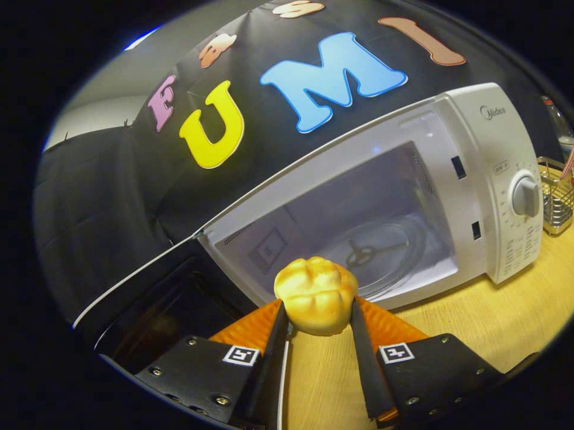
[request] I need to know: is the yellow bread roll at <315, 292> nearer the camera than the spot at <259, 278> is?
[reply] Yes
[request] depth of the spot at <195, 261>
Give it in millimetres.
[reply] Approx. 223 mm
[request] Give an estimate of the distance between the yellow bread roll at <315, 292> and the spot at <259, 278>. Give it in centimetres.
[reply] Approx. 17.3 cm
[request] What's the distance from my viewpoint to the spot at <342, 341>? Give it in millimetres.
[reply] Approx. 199 mm
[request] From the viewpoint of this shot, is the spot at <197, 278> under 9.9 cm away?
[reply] No
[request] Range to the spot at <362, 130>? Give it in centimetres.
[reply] Approx. 14.7 cm
